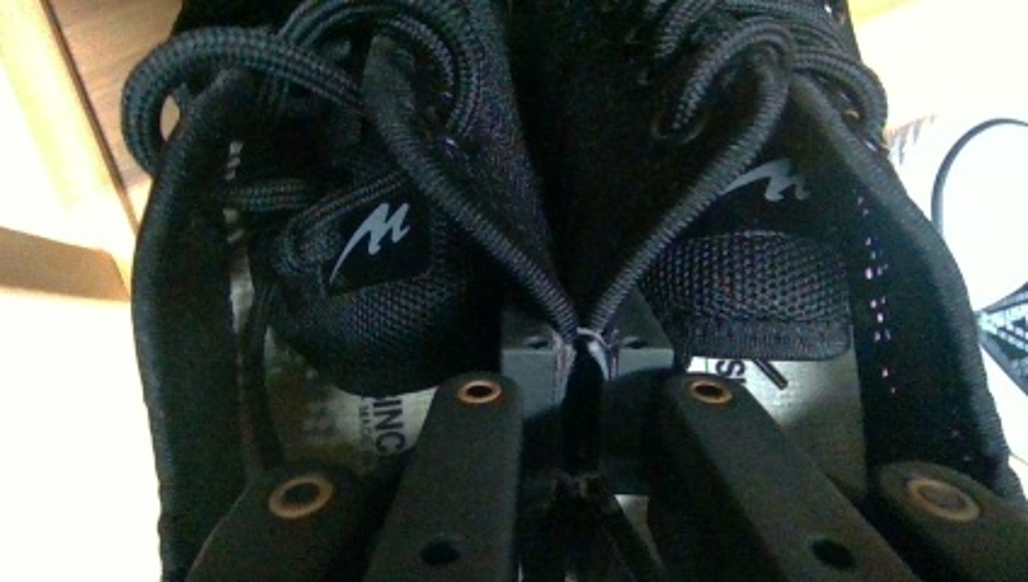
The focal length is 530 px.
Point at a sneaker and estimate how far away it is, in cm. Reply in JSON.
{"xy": [733, 209], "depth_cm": 9.1}
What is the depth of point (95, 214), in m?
0.180
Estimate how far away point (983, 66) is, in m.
0.201
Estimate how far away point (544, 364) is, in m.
0.079
